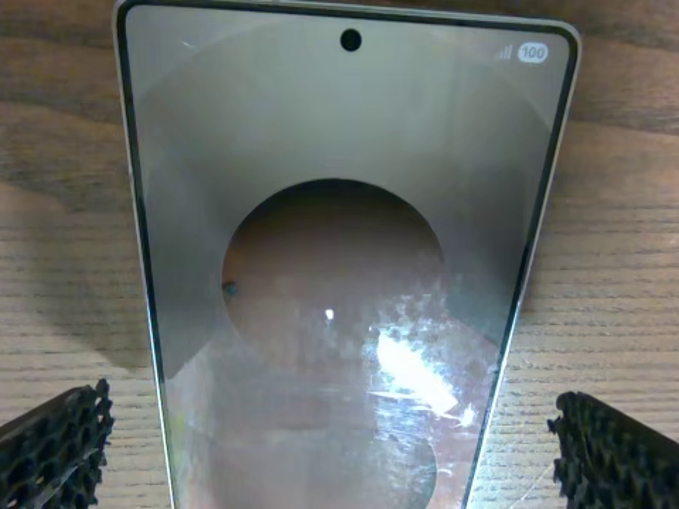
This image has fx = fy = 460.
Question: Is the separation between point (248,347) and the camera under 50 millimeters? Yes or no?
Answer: no

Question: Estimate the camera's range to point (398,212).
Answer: 93 millimeters

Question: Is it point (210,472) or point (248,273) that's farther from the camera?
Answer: point (210,472)

